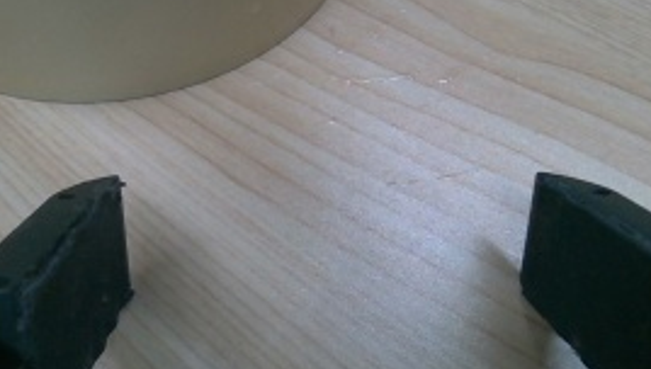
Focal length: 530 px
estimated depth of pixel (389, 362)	3.8 in
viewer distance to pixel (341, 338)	3.9 in
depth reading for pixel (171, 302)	3.9 in
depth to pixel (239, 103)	4.8 in
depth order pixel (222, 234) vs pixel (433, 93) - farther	pixel (433, 93)
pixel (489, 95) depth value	5.0 in
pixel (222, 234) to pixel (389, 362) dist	1.6 in
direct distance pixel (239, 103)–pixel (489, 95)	2.3 in
